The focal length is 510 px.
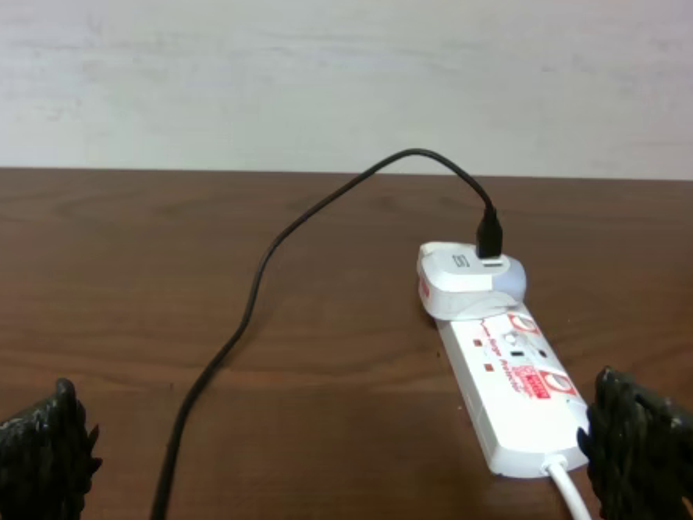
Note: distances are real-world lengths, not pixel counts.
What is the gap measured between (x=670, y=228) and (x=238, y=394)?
1.525 feet

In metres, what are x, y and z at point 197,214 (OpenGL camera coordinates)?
(-0.152, 0.046, -0.509)

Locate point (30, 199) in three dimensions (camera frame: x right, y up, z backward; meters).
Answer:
(-0.338, 0.065, -0.525)

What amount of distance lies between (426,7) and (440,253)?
12.17 inches

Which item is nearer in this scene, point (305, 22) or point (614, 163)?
point (305, 22)

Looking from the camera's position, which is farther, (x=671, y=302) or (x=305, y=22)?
(x=305, y=22)

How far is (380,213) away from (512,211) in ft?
0.47

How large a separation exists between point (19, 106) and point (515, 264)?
0.55 metres

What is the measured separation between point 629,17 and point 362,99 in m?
0.30

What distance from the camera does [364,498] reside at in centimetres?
26.1

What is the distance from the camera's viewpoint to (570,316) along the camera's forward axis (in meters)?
0.40

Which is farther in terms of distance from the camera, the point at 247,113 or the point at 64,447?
the point at 247,113

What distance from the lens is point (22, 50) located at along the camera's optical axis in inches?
20.29

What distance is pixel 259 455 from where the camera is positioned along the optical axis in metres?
0.28

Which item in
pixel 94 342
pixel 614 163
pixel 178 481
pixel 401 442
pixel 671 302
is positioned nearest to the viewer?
pixel 178 481

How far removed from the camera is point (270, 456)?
0.913 feet

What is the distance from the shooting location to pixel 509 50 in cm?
56.1

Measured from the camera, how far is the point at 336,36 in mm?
537

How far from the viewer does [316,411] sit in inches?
12.08

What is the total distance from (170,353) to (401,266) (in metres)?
0.21

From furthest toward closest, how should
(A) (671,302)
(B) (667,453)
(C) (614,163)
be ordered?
(C) (614,163) → (A) (671,302) → (B) (667,453)

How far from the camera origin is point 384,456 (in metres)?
0.28

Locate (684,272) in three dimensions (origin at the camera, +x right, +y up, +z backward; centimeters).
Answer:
(29.7, -1.1, -45.4)
